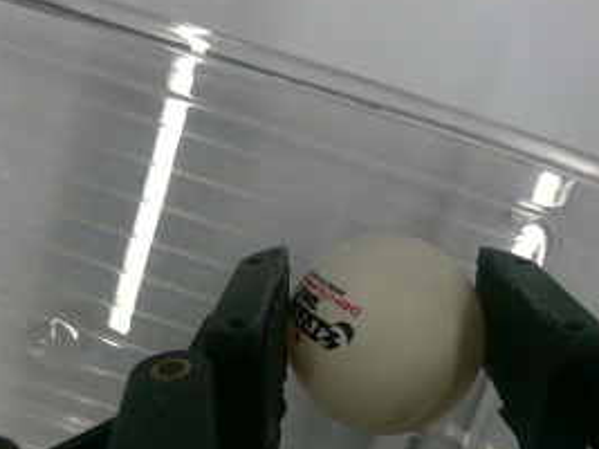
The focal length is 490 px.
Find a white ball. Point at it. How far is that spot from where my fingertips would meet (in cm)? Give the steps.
Where the fingertips would meet: at (385, 284), depth ≈ 11.2 cm
White ball: at (384, 313), depth ≈ 7.6 cm
Forward = object depth − fingertip depth = 7.6 − 11.2 = -3.6 cm
Right of the fingertips ≈ -0.4 cm
Down from the fingertips ≈ 0.2 cm
Straight-line distance = √(forward² + right² + down²) = √((-3.6)² + (-0.4)² + 0.2²) = 3.6 cm
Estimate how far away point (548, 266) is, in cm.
13.6
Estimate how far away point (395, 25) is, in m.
0.124
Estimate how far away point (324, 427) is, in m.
0.148
